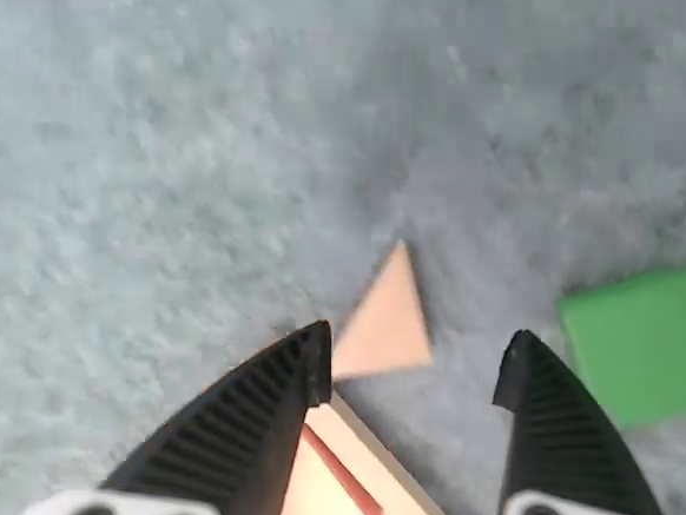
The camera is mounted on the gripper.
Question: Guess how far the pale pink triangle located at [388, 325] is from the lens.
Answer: 6.0 inches

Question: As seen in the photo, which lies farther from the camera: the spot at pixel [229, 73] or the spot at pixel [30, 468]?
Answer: the spot at pixel [30, 468]

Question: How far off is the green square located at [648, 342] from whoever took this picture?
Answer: 5.2 inches

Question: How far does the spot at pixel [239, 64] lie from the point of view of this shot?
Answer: 6.0 inches

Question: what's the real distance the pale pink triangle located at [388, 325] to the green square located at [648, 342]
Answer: 2.7 inches

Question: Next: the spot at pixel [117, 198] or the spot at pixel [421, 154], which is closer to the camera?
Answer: the spot at pixel [421, 154]

